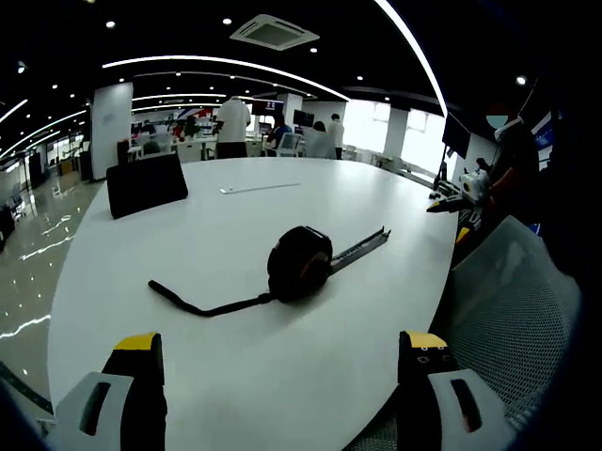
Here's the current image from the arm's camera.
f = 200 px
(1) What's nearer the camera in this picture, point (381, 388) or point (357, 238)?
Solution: Point (381, 388).
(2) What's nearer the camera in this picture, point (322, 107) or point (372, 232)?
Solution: Point (372, 232).
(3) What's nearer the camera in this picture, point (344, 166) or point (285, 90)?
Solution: Point (344, 166).
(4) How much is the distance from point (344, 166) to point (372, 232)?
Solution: 1.02 metres.
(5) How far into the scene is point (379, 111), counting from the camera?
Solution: 4.64 metres.
